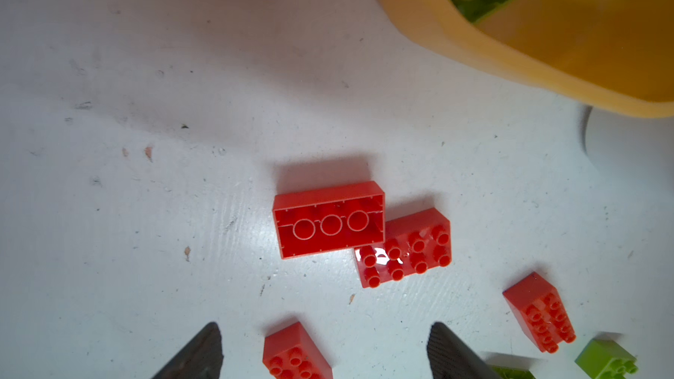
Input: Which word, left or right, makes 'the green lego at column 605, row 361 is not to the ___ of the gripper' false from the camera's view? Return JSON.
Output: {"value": "right"}
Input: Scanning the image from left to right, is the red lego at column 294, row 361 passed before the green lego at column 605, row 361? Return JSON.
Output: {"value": "yes"}
